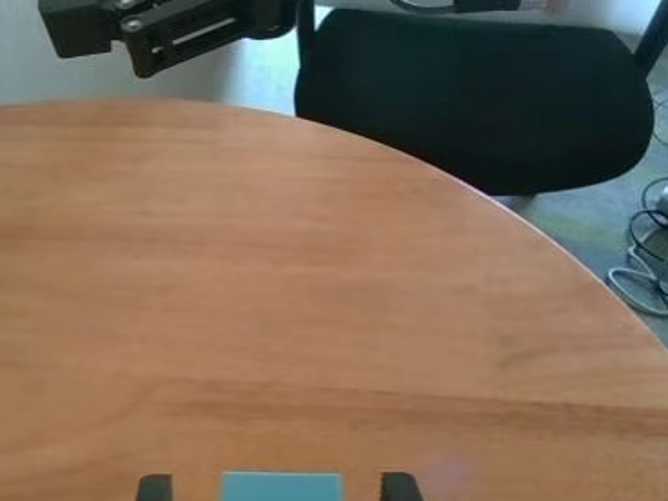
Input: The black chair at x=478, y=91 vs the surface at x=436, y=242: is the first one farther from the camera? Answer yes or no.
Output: Yes.
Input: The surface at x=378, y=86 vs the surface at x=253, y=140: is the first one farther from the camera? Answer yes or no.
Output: Yes.
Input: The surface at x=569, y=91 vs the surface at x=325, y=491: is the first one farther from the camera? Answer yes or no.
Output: Yes.
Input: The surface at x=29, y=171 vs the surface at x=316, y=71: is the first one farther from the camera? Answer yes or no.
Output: No.
